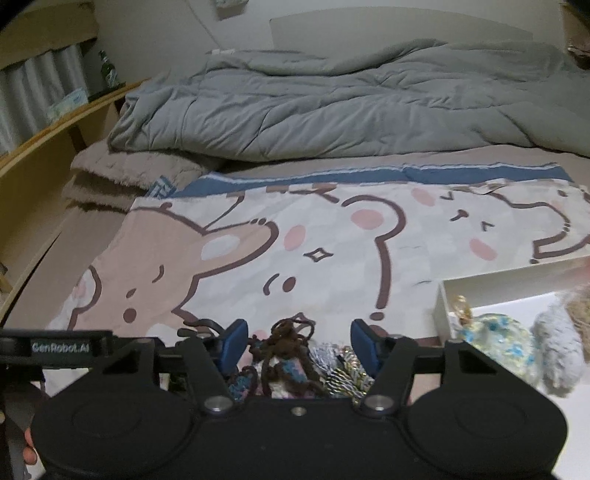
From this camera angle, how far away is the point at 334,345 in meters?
0.233

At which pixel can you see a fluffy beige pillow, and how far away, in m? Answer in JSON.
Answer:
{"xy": [121, 173], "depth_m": 0.553}

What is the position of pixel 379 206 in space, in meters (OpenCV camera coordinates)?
(0.118, -0.075, 0.396)

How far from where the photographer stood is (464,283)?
22.6cm

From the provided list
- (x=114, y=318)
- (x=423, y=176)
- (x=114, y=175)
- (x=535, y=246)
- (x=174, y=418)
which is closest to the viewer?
(x=174, y=418)

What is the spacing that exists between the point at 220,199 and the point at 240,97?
333 mm

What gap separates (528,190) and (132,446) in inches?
21.88

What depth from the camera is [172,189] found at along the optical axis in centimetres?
56.0

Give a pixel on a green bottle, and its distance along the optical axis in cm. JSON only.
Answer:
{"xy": [107, 70], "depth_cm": 80.0}

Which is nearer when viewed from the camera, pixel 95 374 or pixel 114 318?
pixel 95 374

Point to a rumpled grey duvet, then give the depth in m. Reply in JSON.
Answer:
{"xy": [332, 106], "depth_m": 0.582}

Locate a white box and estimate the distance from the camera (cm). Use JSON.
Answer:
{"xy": [479, 284], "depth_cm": 22.6}

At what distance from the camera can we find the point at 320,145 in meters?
0.580

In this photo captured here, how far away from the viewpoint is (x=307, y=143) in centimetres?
58.2

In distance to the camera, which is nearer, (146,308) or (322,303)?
(322,303)

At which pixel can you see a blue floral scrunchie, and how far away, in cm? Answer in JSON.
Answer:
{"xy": [493, 332], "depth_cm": 18.8}

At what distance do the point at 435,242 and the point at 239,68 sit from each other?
78.6 cm

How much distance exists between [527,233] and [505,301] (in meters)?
0.152

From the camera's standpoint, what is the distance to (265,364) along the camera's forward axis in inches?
7.89

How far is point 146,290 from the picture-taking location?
1.212ft

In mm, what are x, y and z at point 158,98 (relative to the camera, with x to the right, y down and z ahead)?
(-355, -393, 531)

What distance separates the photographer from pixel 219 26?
31.63 inches

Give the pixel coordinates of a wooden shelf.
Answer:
[55, 136]
